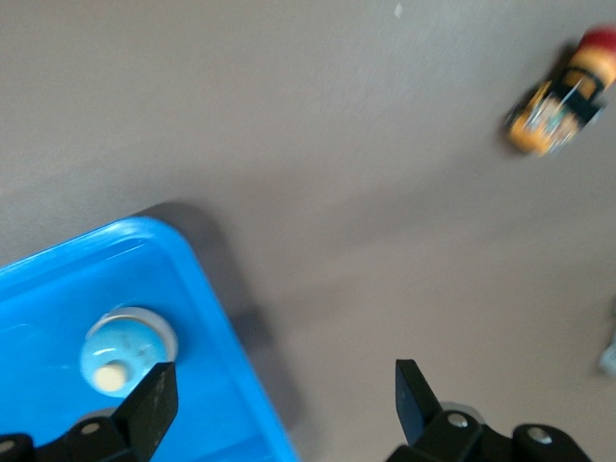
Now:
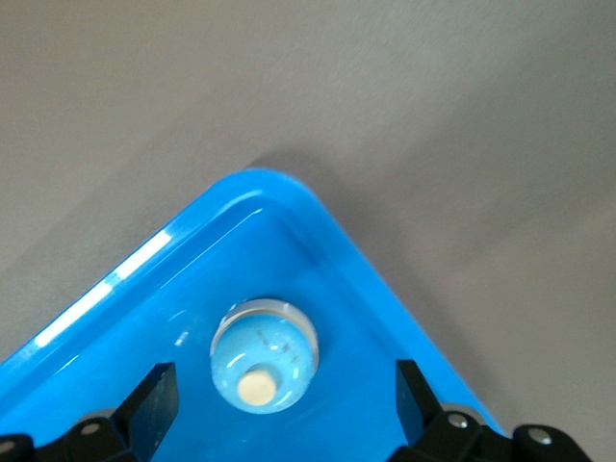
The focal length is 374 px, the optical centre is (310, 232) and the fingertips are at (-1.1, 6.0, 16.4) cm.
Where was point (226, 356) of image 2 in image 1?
[95, 347]
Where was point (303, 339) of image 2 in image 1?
[160, 348]
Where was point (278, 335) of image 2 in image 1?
[140, 341]
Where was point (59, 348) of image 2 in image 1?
out of view
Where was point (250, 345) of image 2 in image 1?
[114, 345]
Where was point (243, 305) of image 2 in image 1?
[122, 309]
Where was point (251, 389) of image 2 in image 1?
[106, 378]
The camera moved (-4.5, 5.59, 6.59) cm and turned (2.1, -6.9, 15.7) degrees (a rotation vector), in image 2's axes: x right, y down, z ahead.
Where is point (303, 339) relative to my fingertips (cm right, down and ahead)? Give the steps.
Match in image 1: (160, 348)
Lens distortion: small
Corrected for the turn = (160, 348) rotated by (-2.1, 6.9, -15.7) degrees = (245, 388)
Shift in x = 245 - 303 = -58 px
Pixels from centre = 245 - 310 = -65 px
Depth = (focal length · move right - pixels from centre · move ahead) / shift = (374 · (-4.5) - (-65) · 6.59) / (-58) = (-1683 - (-428.35)) / (-58) = -1254.65 / (-58) = 21.6 cm
Right of the camera = (x - centre x) · depth / focal length = (303 - 310) · 21.6 / 374 = -0.4 cm
Down from the camera = (y - centre y) · depth / focal length = (339 - 232) · 21.6 / 374 = 6.2 cm
From the fingertips = (right, down, depth) - fingertips = (-0.4, 6.2, 21.6) - (-1.1, 6.0, 16.4) = (0.7, 0.2, 5.2) cm
Between the fingers? no
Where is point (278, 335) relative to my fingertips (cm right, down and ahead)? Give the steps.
Match in image 1: (140, 341)
Lens distortion: small
Corrected for the turn = (140, 341) rotated by (-2.1, 6.9, -15.7) degrees = (225, 386)
Shift in x = 225 - 278 = -53 px
Pixels from centre = 225 - 310 = -85 px
Depth = (focal length · move right - pixels from centre · move ahead) / shift = (374 · (-4.5) - (-85) · 6.59) / (-53) = (-1683 - (-560.15)) / (-53) = -1122.85 / (-53) = 21.2 cm
Right of the camera = (x - centre x) · depth / focal length = (278 - 310) · 21.2 / 374 = -1.8 cm
Down from the camera = (y - centre y) · depth / focal length = (335 - 232) · 21.2 / 374 = 5.8 cm
From the fingertips = (right, down, depth) - fingertips = (-1.8, 5.8, 21.2) - (-1.1, 6.0, 16.4) = (-0.7, -0.2, 4.8) cm
Between the fingers? no
